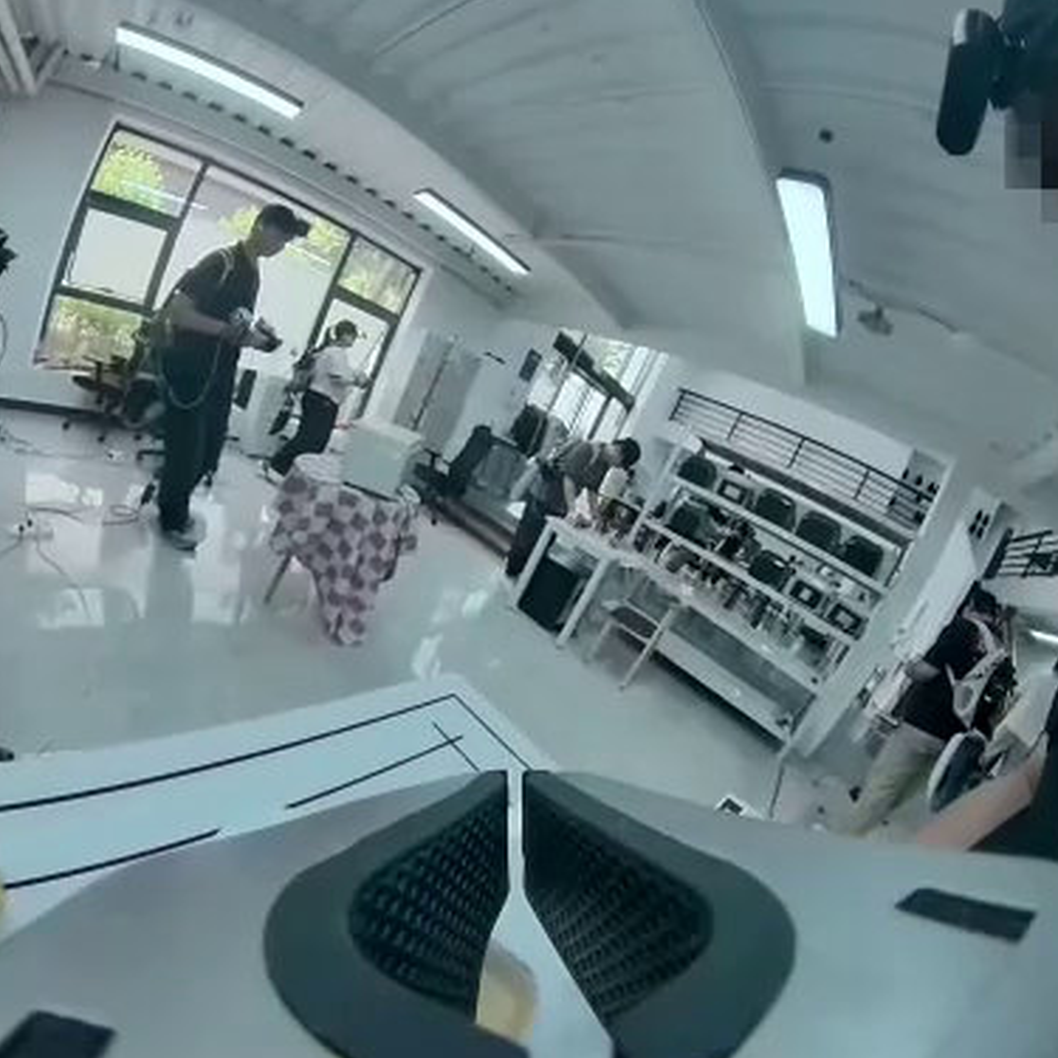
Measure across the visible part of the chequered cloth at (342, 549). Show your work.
Physical span ~ 61.3 cm
Edge pixels: (276, 512), (392, 577)
Apparent span = sqrt((392 - 276)**2 + (577 - 512)**2) = 133 px
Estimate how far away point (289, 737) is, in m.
0.466
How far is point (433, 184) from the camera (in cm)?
305.3
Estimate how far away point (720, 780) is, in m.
2.435
